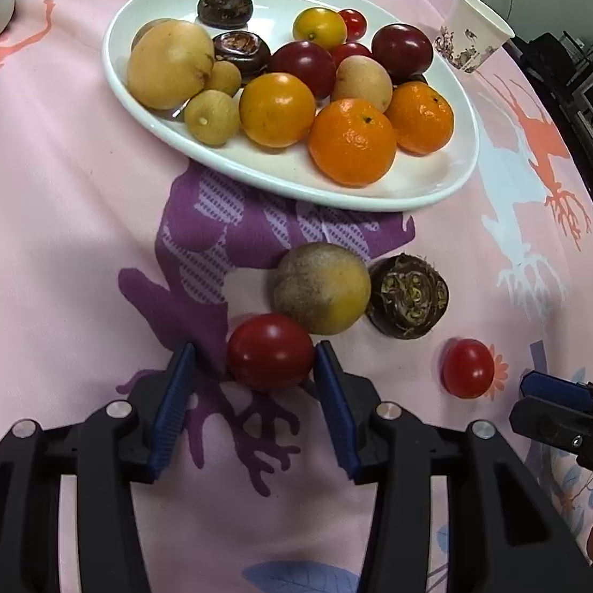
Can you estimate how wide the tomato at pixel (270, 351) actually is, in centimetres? I'd say 3.2 centimetres.
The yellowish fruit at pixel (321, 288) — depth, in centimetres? I'd say 12.3 centimetres.
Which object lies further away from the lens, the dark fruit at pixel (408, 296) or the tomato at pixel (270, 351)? The farther one is the dark fruit.
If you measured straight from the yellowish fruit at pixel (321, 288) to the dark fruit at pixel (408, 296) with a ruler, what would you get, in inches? That's roughly 1.9 inches.
